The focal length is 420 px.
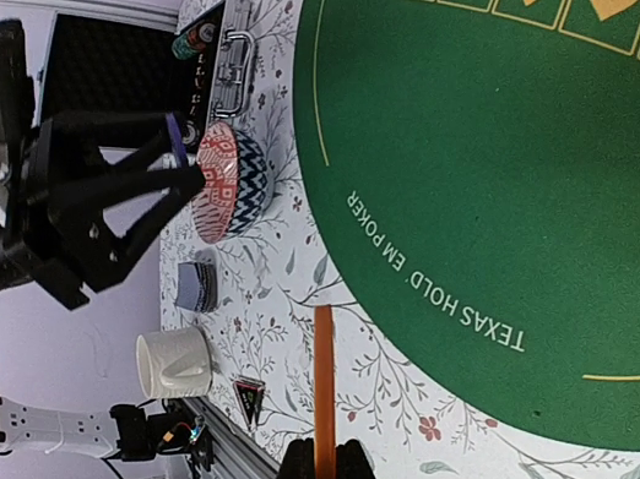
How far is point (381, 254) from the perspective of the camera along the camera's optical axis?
0.914 ft

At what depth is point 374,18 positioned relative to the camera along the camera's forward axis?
0.281 metres

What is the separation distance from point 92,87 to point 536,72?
0.589 metres

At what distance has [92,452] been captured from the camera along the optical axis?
18.69 inches

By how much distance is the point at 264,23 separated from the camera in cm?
42.8

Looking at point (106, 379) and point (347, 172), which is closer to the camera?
point (347, 172)

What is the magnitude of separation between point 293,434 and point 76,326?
22.27 inches

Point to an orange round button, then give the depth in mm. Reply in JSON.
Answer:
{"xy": [323, 368], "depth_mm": 89}

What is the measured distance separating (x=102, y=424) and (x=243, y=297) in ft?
0.992

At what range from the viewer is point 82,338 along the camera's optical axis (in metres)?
0.720

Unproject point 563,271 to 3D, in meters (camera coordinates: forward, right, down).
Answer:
(0.177, 0.117, 0.015)

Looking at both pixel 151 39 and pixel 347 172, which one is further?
pixel 151 39

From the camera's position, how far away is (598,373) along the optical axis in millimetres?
158

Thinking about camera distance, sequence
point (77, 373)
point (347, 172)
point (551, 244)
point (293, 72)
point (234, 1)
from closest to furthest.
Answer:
point (551, 244) < point (347, 172) < point (293, 72) < point (234, 1) < point (77, 373)

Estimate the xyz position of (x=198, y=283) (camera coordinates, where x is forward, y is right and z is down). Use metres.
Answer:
(0.507, -0.153, 0.055)

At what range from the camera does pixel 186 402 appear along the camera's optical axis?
610mm

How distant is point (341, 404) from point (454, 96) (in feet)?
0.787

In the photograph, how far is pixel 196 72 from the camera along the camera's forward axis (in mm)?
549
